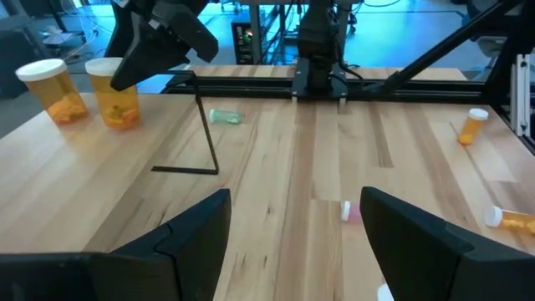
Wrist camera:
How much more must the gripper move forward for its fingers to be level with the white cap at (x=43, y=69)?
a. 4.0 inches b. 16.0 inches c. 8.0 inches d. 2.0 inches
c. 8.0 inches
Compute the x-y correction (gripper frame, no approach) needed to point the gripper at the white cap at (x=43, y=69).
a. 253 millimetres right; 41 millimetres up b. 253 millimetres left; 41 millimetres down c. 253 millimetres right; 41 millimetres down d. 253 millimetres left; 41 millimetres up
d. 253 millimetres left; 41 millimetres up
